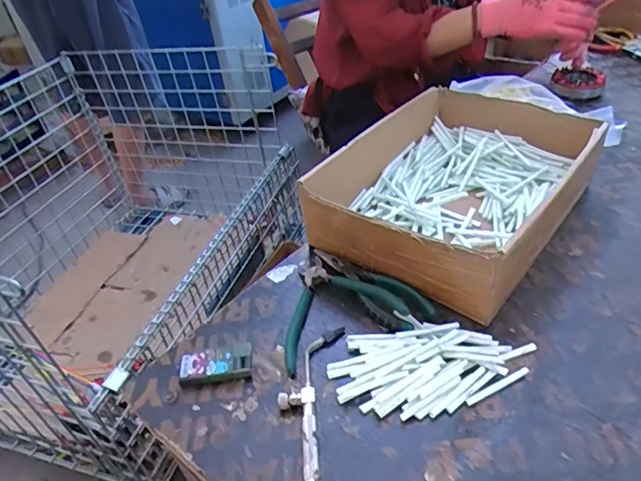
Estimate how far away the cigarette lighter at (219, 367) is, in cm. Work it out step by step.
Edges: (179, 370), (251, 359)
True size ≈ 7.0 cm
Size in the image = √((251 - 179)² + (370 - 359)²) = 73 px
Focal length ≈ 480 px
Distance from the camera = focal length × true size / size in the image = 480 × 7.0 / 73 = 46.0 cm
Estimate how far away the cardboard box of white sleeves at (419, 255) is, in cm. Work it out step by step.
Edges: (305, 174), (525, 275)
True size ≈ 29.4 cm
Size in the image = √((525 - 305)² + (275 - 174)²) = 242 px
Distance from the camera = focal length × true size / size in the image = 480 × 29.4 / 242 = 58.3 cm
